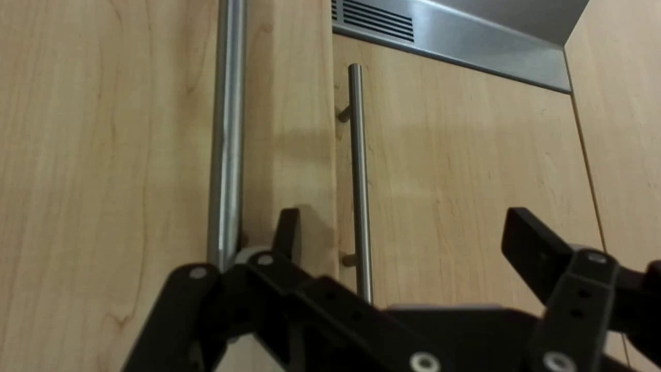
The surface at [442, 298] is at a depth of 335 millimeters.
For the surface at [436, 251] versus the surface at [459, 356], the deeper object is the surface at [436, 251].
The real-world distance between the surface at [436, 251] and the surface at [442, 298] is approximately 41 millimeters.
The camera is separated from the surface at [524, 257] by 144 millimeters.
